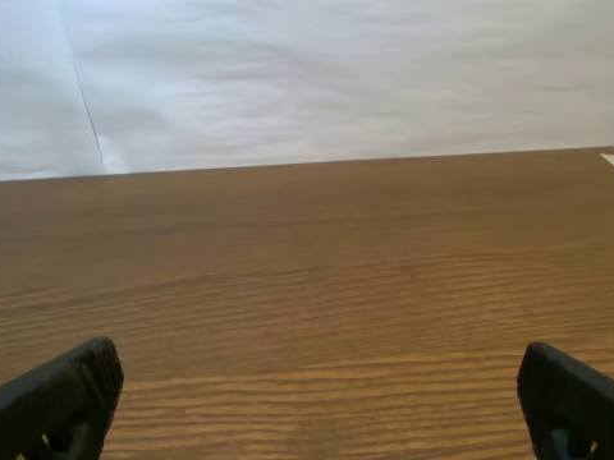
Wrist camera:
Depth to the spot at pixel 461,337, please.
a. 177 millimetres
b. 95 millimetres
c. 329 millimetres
c. 329 millimetres

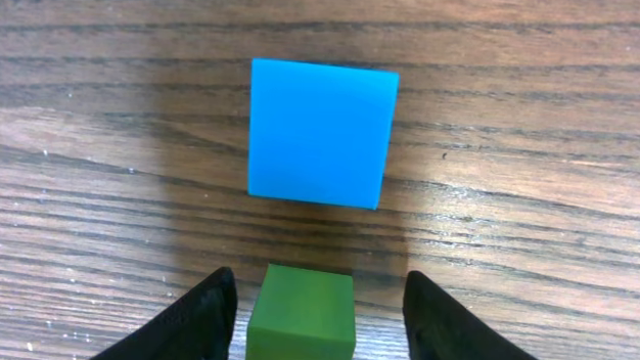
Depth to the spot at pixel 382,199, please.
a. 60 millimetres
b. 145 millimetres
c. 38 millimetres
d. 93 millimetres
d. 93 millimetres

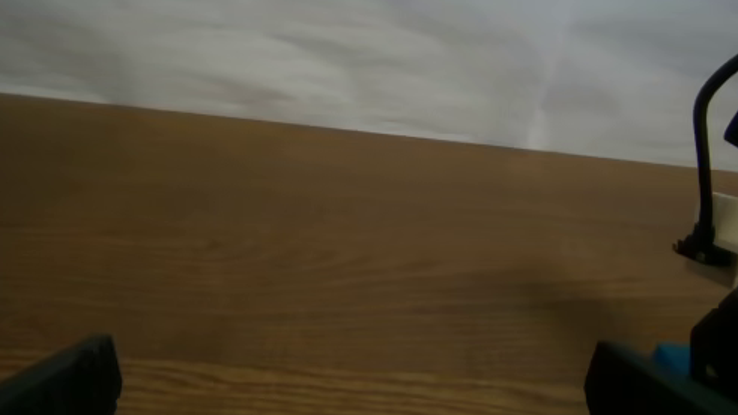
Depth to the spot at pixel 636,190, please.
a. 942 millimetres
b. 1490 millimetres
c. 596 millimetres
c. 596 millimetres

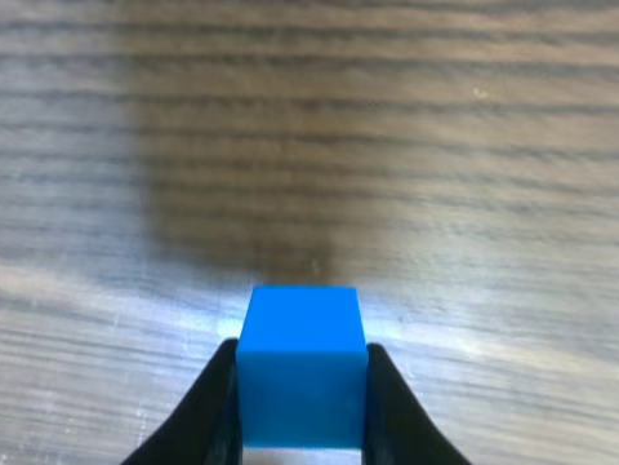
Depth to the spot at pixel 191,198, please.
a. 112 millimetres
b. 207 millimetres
a. 112 millimetres

